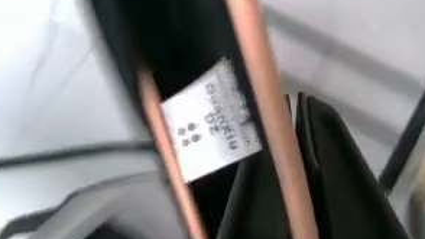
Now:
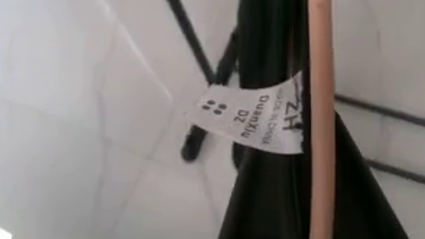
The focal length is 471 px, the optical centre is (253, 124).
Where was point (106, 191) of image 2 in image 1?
[43, 71]
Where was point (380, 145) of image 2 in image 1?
[319, 75]
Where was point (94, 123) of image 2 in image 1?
[44, 4]
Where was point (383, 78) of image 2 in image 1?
[336, 12]
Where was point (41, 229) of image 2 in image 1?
out of view
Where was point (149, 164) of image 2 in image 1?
[91, 52]
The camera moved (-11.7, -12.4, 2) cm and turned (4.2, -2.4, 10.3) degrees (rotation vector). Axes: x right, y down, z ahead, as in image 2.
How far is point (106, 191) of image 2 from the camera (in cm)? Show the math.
Match in image 1: (43, 71)
Lens distortion: small
Corrected for the turn = (43, 71) rotated by (-4.2, 2.4, -10.3) degrees = (64, 142)
Disparity in y = 142 - 191 = -49 px
Pixels from centre = 142 - 124 = 18 px
Depth = (focal length × move down - pixels from centre × move ahead) / disparity = (471 × (-12.4) - 18 × 2) / (-49) = (-5840.4 - 36) / (-49) = -5876.4 / (-49) = 119.9 cm
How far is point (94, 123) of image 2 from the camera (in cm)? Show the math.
Match in image 1: (44, 4)
Lens distortion: small
Corrected for the turn = (44, 4) rotated by (-4.2, 2.4, -10.3) degrees = (55, 78)
Disparity in y = 78 - 123 = -45 px
Pixels from centre = 78 - 124 = -46 px
Depth = (focal length × move down - pixels from centre × move ahead) / disparity = (471 × (-12.4) - (-46) × 2) / (-45) = (-5840.4 - (-92)) / (-45) = -5748.4 / (-45) = 127.7 cm
